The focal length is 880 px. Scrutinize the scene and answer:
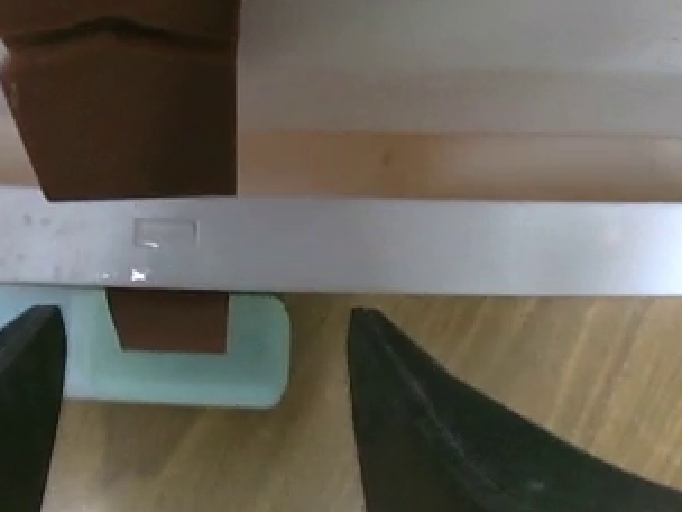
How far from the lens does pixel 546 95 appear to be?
0.113 metres

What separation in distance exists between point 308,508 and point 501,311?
6.4 cm

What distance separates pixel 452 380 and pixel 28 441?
0.195 ft

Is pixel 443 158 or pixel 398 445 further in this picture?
pixel 443 158

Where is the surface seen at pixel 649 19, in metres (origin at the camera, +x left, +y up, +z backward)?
(-0.030, 0.024, -0.090)

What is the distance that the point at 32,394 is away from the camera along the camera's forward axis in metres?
0.122

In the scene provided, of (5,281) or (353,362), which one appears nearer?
(5,281)

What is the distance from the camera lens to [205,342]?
0.151 metres

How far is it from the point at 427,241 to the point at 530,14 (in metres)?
0.047

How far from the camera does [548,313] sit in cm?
21.2

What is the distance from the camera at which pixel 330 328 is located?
0.204 meters

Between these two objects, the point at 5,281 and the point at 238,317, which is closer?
the point at 5,281

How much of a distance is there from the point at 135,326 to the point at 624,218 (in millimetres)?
78

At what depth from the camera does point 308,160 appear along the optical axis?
15.9 cm

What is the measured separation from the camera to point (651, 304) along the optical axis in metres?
0.216

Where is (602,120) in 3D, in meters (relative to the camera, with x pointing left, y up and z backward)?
(-0.035, 0.019, -0.124)

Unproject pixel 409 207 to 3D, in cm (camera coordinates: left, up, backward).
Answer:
(-1.0, 0.7, -12.8)

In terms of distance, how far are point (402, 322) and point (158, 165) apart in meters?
0.126

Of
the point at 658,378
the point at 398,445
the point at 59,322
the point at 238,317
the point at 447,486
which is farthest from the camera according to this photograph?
the point at 658,378

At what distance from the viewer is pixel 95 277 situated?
0.124 m

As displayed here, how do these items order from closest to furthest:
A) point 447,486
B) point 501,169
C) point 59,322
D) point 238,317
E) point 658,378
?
point 447,486 < point 59,322 < point 501,169 < point 238,317 < point 658,378

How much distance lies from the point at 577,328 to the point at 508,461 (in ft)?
0.435

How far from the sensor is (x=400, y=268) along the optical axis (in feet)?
0.424
